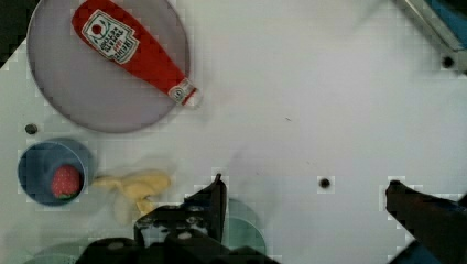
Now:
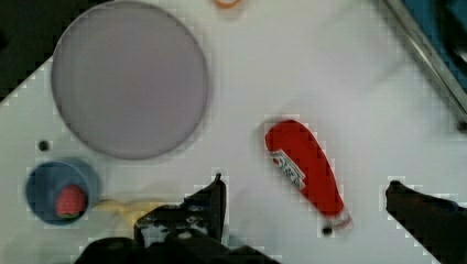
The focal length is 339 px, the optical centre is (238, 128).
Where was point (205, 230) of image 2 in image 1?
on the gripper
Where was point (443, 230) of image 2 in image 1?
on the gripper
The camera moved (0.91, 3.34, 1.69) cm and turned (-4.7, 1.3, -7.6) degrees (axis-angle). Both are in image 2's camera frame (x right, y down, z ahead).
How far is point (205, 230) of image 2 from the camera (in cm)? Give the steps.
Match in image 1: it moves with the camera, so can't triangulate
Depth by eye ~ 10.8 cm
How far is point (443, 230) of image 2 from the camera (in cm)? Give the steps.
Match in image 1: it moves with the camera, so can't triangulate
Depth by eye ~ 13.2 cm
